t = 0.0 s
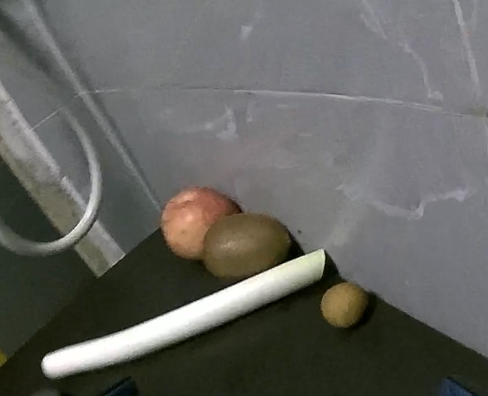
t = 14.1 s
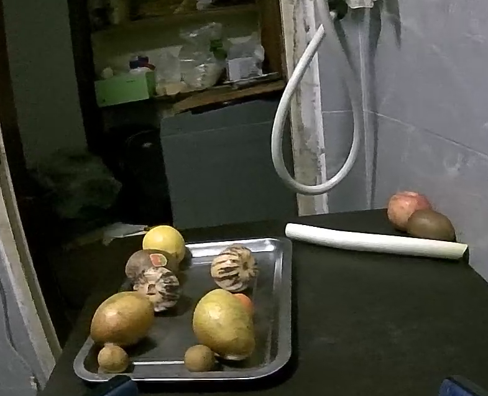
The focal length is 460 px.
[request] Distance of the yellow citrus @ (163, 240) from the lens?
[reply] 0.598 meters
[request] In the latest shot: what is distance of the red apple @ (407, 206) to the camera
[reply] 0.625 meters
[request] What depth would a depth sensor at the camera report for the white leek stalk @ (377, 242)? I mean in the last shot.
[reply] 0.577 meters
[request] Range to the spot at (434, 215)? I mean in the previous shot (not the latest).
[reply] 0.188 meters
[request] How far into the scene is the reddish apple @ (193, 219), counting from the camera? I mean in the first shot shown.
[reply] 0.374 meters
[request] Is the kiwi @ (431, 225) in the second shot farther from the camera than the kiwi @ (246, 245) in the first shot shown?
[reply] Yep
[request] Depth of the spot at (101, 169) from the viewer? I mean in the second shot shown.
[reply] 1.874 meters
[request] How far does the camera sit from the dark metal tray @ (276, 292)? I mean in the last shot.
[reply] 0.512 meters
